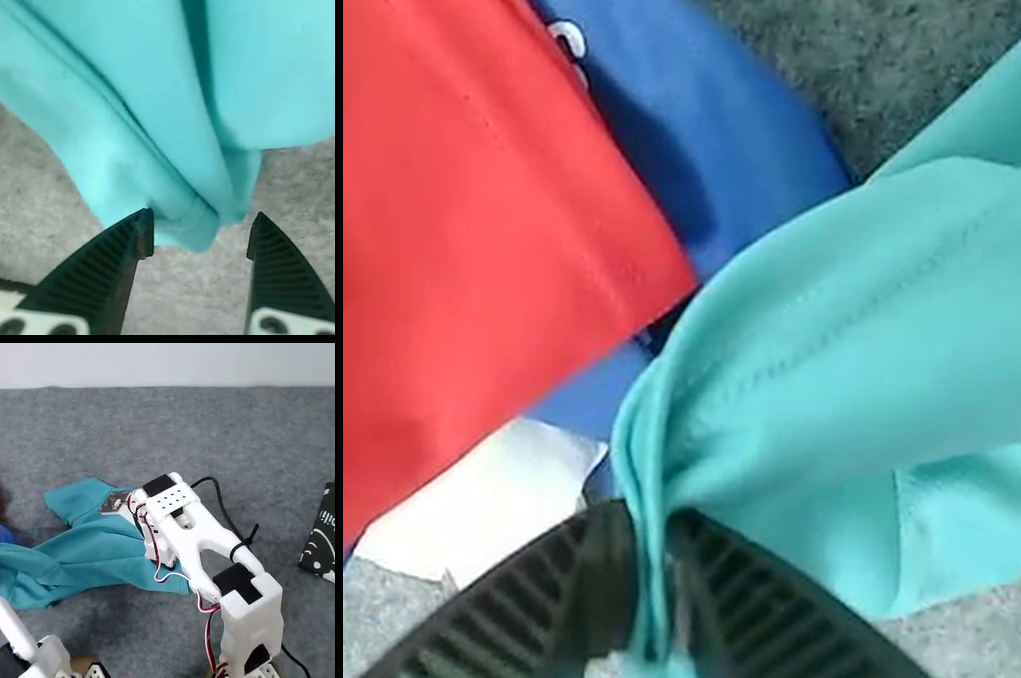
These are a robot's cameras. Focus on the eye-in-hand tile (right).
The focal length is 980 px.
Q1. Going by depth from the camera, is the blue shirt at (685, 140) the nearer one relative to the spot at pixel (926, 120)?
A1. Yes.

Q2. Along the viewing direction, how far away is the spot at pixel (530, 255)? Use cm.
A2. About 16.8 centimetres from the camera.

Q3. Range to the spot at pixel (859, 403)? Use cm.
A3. Roughly 14.5 centimetres.

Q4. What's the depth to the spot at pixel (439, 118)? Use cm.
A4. I'd say 16.5 centimetres.

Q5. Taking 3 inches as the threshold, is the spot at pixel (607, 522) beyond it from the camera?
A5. Yes.

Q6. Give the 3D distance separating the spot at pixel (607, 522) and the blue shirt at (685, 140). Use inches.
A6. The distance is about 3.2 inches.

